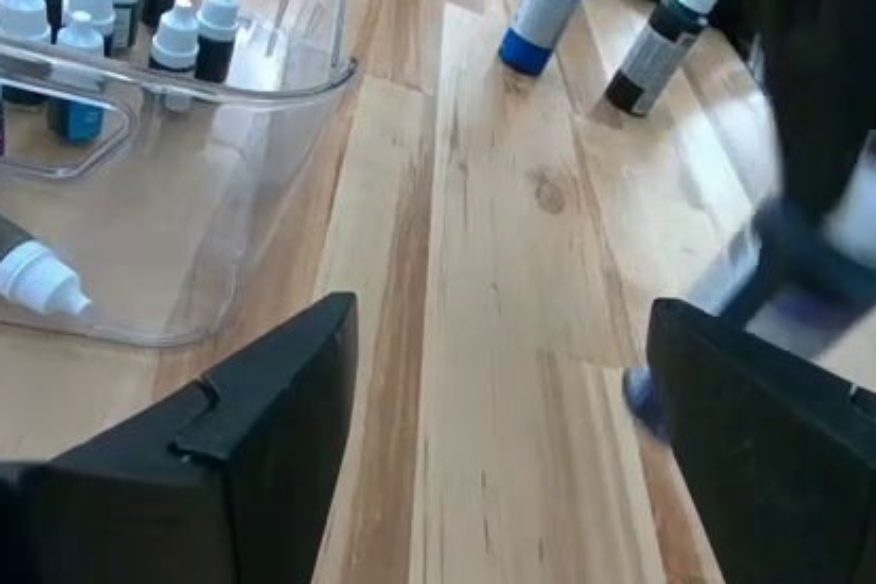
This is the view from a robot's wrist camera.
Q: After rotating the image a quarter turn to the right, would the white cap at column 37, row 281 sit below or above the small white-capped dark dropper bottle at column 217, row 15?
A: above
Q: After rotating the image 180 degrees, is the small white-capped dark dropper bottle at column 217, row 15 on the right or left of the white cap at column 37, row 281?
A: left
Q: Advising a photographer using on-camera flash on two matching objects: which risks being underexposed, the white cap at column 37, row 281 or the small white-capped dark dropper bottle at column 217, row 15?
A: the small white-capped dark dropper bottle
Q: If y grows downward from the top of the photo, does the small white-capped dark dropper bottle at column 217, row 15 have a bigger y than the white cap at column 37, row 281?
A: no
